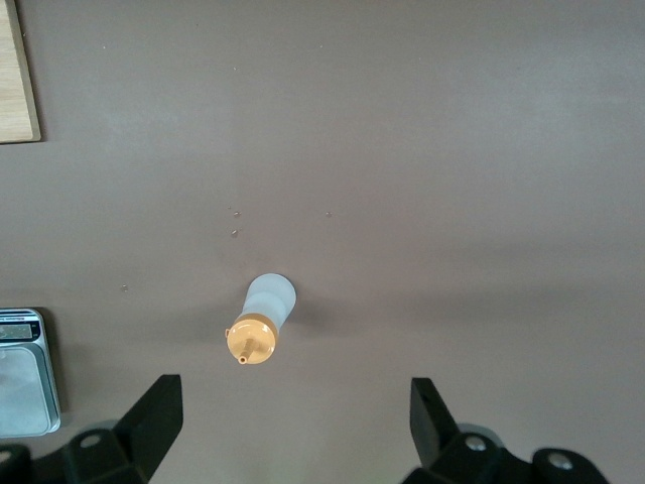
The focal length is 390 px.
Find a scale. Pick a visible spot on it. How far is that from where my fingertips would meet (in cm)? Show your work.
Where the fingertips would meet: pixel (299, 385), depth ~ 16.4 cm
Scale: pixel (30, 410), depth ~ 58.2 cm
Forward = object depth - fingertip depth = 58.2 - 16.4 = 41.8 cm
Right of the fingertips ~ -43.3 cm
Down from the fingertips ~ 19.2 cm
Total distance = sqrt(forward**2 + right**2 + down**2) = sqrt(41.8**2 + (-43.3)**2 + 19.2**2) = 63.2 cm
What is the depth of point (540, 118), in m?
0.528
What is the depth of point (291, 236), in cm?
56.3
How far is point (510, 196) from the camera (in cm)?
54.8
